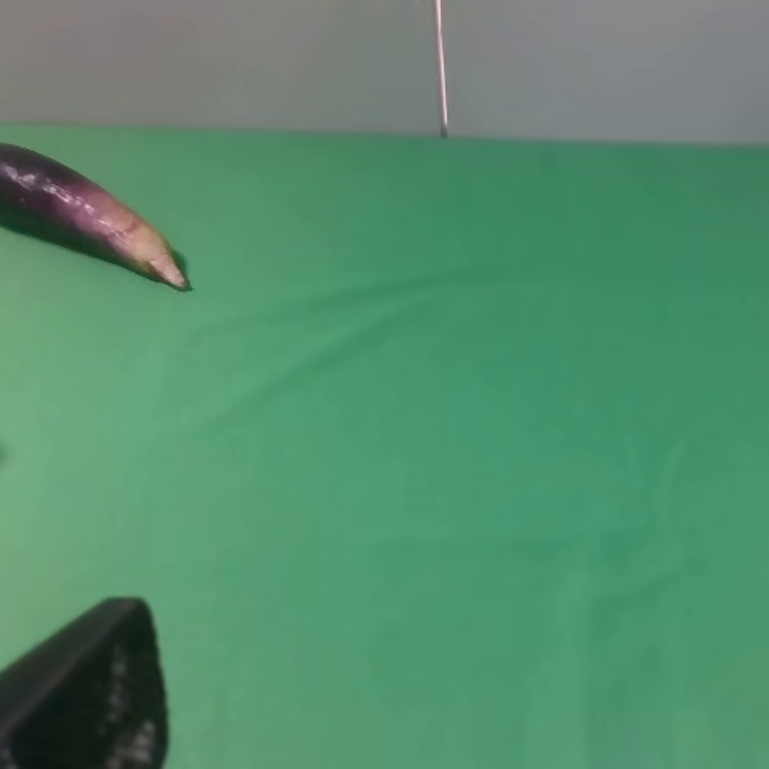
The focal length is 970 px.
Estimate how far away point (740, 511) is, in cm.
45.4
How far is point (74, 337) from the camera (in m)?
0.534
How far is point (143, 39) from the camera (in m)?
0.632
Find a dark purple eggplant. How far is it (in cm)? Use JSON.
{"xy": [31, 193], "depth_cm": 57.4}
